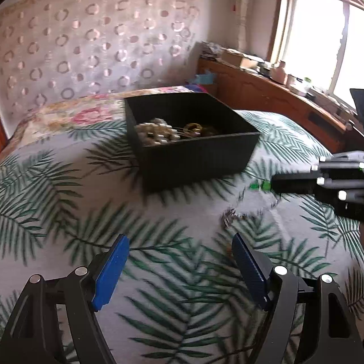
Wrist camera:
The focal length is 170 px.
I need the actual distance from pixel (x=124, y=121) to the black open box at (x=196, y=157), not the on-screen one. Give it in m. About 0.179 m
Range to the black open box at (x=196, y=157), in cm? About 15.7 cm
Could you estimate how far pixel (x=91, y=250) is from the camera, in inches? About 4.8 in
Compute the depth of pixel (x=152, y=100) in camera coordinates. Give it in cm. About 22.1 cm
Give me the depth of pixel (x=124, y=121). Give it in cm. About 27.2 cm
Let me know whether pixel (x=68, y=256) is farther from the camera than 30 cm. No
